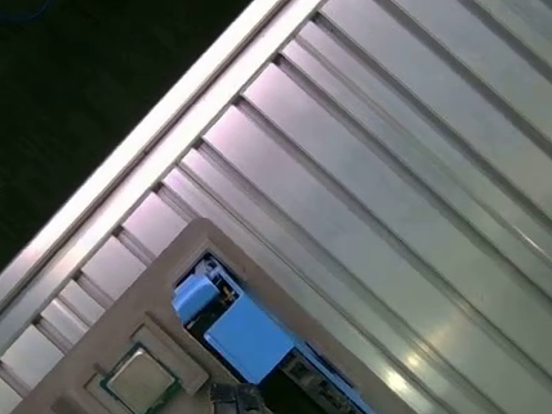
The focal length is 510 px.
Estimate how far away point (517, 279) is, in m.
0.342
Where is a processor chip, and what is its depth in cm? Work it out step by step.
Location: (141, 381)
Opposite edges: (118, 363), (162, 403)
Span in pixels = sqrt((162 - 118)^2 + (403 - 363)^2) = 59 px
Physical span: about 3.7 cm
Distance = focal length * physical span / span in pixels = 510 * 3.7 / 59 = 32.0 cm
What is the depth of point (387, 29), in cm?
34.9
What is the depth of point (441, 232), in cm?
34.2
